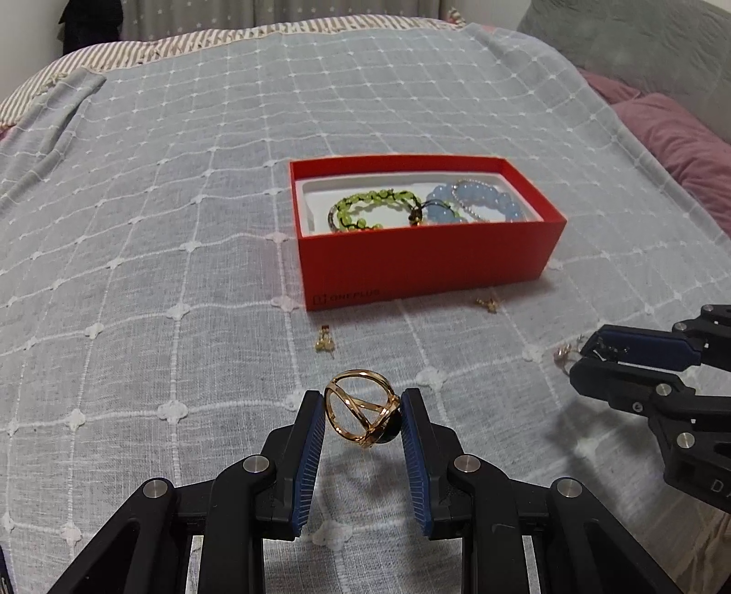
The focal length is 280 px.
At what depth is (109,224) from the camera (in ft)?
0.836

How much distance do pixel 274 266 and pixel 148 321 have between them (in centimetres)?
9.5

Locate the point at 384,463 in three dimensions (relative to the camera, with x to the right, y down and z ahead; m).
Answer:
(0.009, 0.071, 0.139)

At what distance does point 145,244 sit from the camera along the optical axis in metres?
0.234

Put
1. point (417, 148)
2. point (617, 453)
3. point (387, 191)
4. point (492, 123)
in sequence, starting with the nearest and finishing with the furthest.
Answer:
point (617, 453)
point (387, 191)
point (417, 148)
point (492, 123)

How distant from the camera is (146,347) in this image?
170mm

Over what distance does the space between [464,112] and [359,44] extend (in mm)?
328

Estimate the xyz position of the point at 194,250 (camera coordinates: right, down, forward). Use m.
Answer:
(-0.130, -0.043, 0.230)

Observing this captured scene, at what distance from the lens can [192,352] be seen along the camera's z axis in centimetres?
17.2

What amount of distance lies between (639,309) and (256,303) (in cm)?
28.4

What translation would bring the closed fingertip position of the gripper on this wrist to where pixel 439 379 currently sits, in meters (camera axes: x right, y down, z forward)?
(0.040, 0.004, 0.041)

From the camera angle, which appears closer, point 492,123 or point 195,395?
point 195,395

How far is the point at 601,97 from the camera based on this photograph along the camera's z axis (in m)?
0.767

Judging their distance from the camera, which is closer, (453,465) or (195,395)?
(453,465)

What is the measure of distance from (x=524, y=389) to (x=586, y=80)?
1306 millimetres

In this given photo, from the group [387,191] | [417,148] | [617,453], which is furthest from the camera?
[417,148]

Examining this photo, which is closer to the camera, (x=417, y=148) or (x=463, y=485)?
(x=463, y=485)

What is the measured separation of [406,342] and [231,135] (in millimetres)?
380

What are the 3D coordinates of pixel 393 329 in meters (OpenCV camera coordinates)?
(0.017, 0.013, 0.193)

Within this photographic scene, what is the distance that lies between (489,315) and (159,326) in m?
0.210

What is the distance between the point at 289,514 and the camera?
6.3cm

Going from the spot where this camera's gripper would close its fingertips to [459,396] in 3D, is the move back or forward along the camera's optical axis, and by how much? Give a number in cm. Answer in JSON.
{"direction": "forward", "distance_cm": 3.4}

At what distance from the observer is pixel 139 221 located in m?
0.256

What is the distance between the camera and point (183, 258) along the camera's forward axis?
22.3 centimetres

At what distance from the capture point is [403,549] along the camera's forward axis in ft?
0.363

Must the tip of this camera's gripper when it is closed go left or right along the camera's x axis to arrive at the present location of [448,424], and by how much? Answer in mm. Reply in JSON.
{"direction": "right", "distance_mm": 41}

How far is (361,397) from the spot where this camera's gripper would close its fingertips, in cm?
3.3
